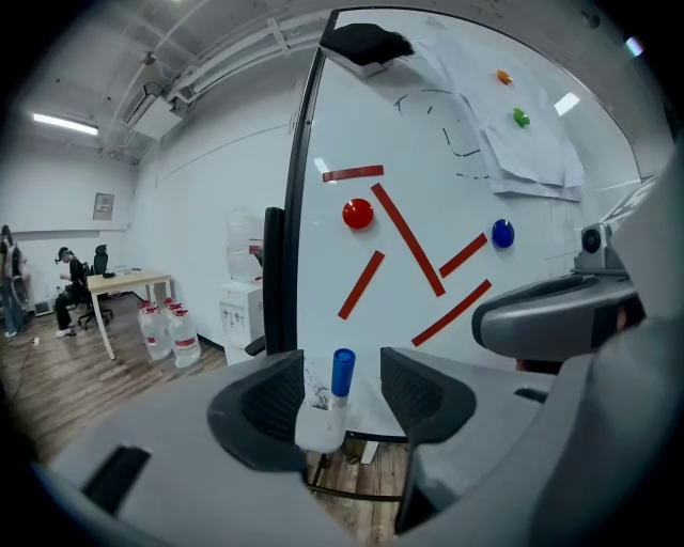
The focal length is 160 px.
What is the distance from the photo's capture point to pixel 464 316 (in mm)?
144

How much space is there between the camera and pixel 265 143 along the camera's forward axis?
3.525ft

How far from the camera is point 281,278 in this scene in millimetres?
174

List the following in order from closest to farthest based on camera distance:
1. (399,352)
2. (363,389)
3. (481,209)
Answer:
1. (399,352)
2. (481,209)
3. (363,389)

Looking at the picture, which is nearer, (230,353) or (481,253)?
(481,253)

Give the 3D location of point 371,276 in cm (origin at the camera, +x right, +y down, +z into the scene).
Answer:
(2.8, 0.4, 15.9)

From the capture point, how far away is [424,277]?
0.149 m

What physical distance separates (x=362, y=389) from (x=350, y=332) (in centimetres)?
8.3

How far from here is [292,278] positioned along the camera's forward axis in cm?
17.5

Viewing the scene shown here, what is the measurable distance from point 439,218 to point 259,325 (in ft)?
3.847

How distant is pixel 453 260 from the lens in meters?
0.141

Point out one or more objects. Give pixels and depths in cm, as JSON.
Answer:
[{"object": "blue-capped marker", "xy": [343, 370], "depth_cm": 10.5}]

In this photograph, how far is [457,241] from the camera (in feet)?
0.454

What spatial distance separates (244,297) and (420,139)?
1072mm

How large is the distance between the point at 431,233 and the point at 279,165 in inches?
52.85

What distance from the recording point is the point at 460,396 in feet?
0.118

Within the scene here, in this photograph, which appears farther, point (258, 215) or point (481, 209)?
point (258, 215)

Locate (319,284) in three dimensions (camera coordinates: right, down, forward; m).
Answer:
(-0.026, 0.014, 0.171)
